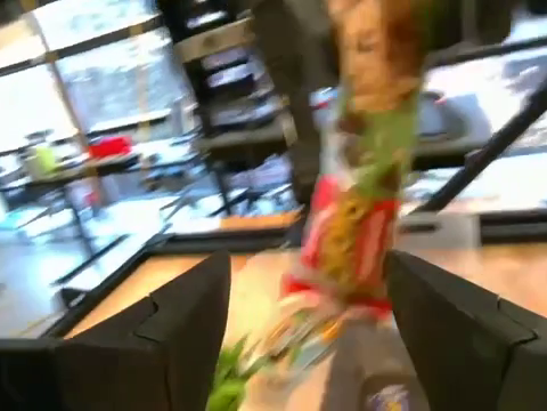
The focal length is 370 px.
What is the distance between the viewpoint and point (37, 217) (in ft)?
13.16

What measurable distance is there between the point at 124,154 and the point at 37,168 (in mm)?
560

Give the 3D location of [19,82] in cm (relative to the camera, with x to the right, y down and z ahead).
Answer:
(-255.6, -123.4, 365.2)

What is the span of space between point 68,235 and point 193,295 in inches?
164.57

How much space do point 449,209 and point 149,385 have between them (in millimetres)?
555

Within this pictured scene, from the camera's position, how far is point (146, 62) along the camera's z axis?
137.78 inches

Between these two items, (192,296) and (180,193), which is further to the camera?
(180,193)

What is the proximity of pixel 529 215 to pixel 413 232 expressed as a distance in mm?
188

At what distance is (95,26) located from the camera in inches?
136.25

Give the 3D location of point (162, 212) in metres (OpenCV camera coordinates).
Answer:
(-0.990, 0.067, 3.265)

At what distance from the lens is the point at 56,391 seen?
3.9 cm

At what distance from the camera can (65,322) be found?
0.58m

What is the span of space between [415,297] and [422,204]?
1.671ft

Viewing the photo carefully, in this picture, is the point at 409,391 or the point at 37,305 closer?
the point at 409,391

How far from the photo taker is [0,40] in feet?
11.56

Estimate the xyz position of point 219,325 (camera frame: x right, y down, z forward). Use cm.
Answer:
(-1.5, 3.3, 10.0)

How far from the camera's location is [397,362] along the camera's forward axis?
35.9 centimetres

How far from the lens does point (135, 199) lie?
138.31 inches

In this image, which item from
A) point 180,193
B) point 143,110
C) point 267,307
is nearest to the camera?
point 267,307

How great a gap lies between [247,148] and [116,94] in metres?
3.19

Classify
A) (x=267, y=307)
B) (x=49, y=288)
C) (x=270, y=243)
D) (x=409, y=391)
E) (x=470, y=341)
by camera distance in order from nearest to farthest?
(x=470, y=341), (x=409, y=391), (x=267, y=307), (x=270, y=243), (x=49, y=288)

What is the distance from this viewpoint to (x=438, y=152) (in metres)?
0.82

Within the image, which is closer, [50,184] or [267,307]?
[267,307]
